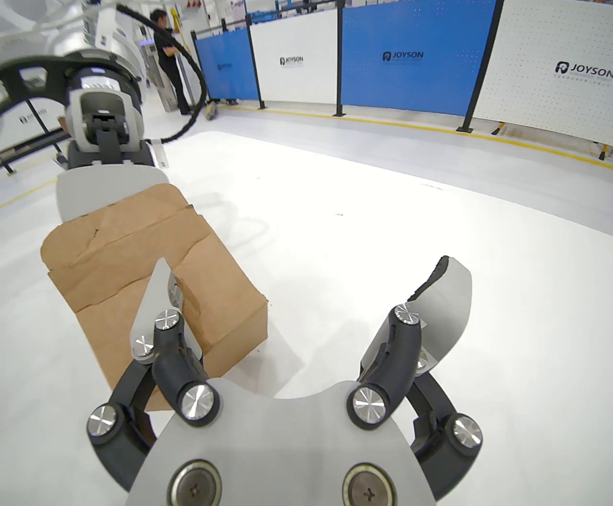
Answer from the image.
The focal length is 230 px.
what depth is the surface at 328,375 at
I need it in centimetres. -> 16.7 cm
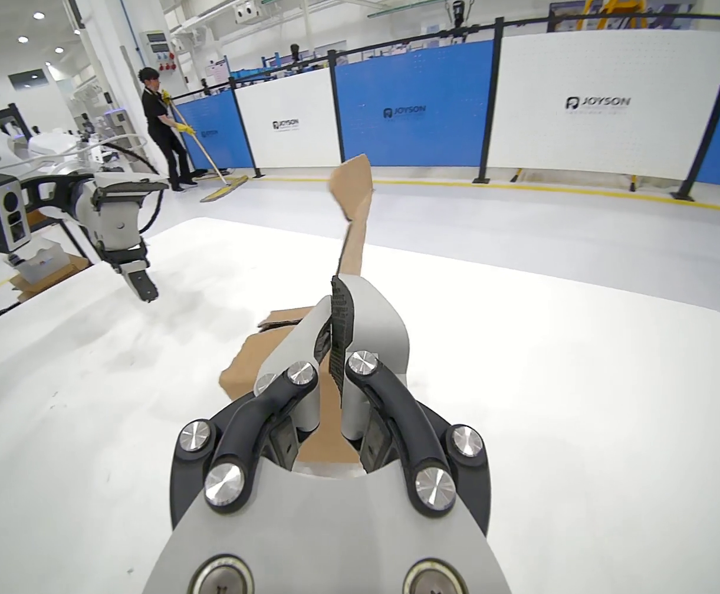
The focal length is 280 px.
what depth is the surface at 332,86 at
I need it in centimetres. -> 254.5 cm
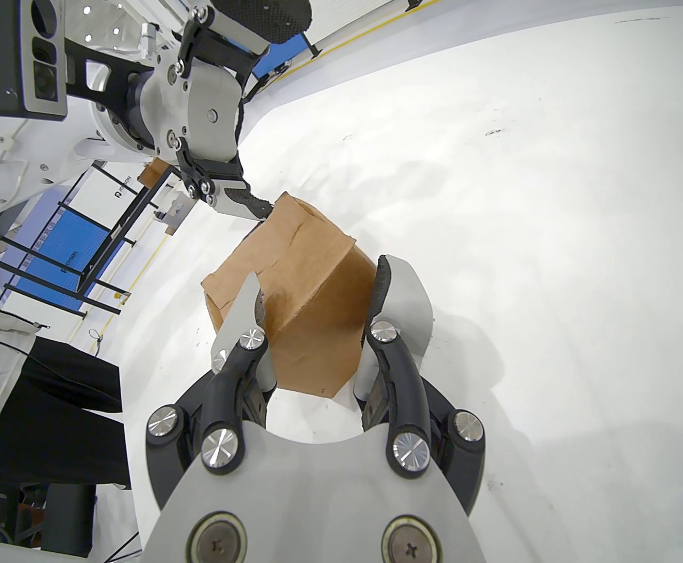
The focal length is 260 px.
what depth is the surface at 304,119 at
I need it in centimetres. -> 42.2 cm
